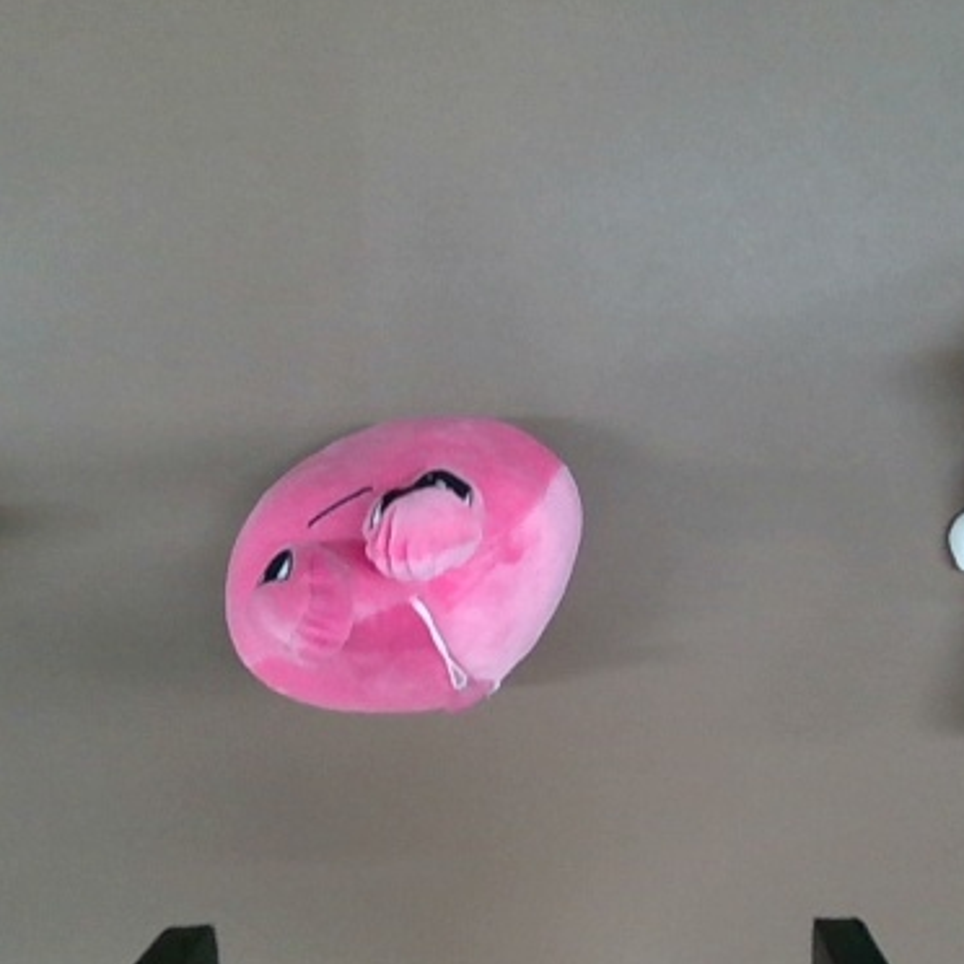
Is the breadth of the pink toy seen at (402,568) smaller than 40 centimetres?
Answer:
yes
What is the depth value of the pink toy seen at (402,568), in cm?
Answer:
It's about 40.8 centimetres away.
